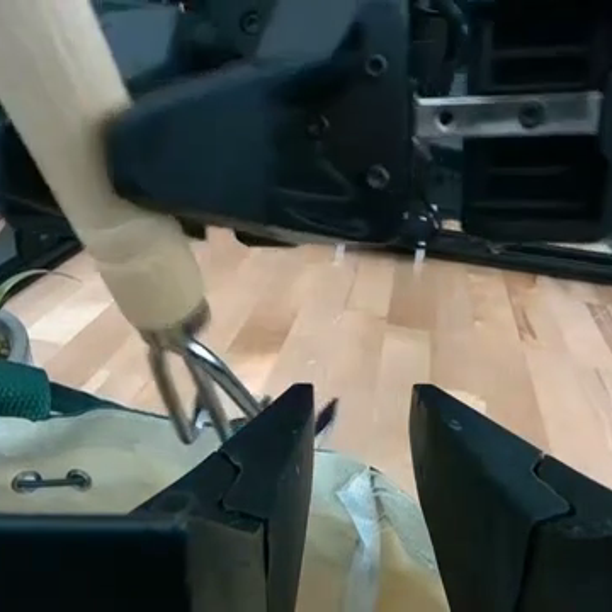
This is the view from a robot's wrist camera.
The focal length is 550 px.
Is the wooden-handled mini rake at pixel (124, 221) less than 0.08 metres from where the fingers end?
Answer: yes
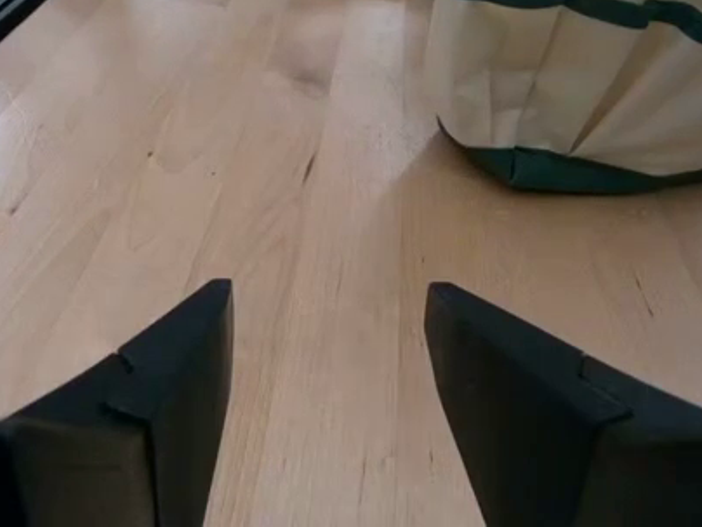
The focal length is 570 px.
Is the bag at pixel (617, 58) less than 0.4 metres from where the fingers end?
Answer: yes
